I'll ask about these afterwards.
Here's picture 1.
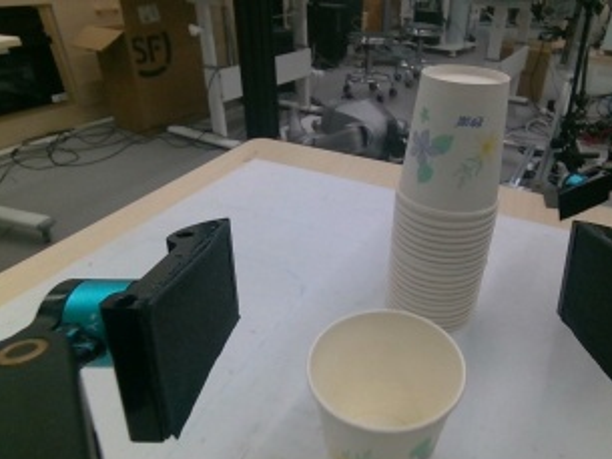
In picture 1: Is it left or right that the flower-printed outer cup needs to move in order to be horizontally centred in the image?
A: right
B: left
B: left

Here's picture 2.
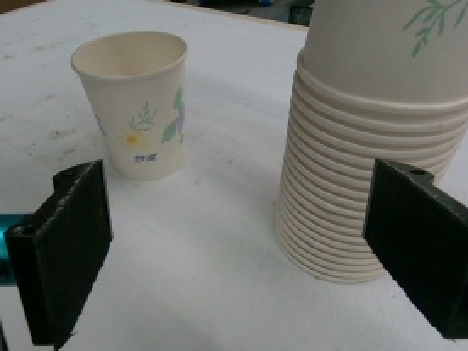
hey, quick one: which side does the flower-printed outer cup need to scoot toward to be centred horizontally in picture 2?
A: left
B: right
B: right

